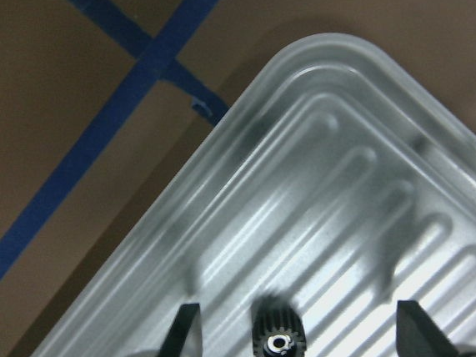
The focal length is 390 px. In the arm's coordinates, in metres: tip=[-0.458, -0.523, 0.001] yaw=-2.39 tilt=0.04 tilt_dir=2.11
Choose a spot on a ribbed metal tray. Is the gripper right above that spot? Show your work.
Ribbed metal tray: at (339, 193)
Where the gripper would land: (296, 316)
Gap right in the image ≈ 0.018 m
Gap up in the image ≈ 0.052 m
Image right, in the arm's axes = (cos(yaw), sin(yaw)) = (cos(-2.39), sin(-2.39)) = (-0.731, -0.683)
Image up, in the arm's axes = (-sin(yaw), cos(yaw)) = (0.683, -0.731)
Move = gap right × image right + gap up × image up = 0.018 × (-0.731, -0.683) + 0.052 × (0.683, -0.731) = (0.022, -0.050) m
Target = tip + move = (-0.458, -0.523) + (0.022, -0.050) = (-0.436, -0.573) m
Distance to move = √(0.022² + (-0.050)²) = 0.055 m
Lined up (within 0.02 m)? 0.055 ≥ 0.02, so no
